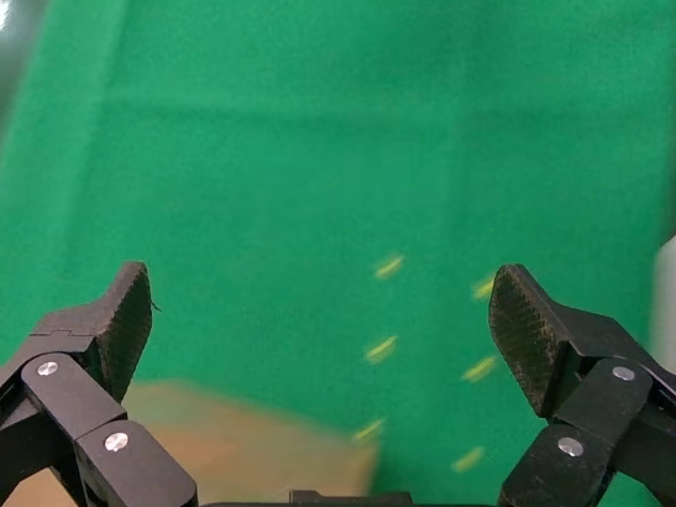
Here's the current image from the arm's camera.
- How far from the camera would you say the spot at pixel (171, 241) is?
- 43.6 centimetres
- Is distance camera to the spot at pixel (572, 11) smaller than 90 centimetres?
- yes
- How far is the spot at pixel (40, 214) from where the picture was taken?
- 44.4 centimetres
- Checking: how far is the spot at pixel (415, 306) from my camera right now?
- 42.0 centimetres
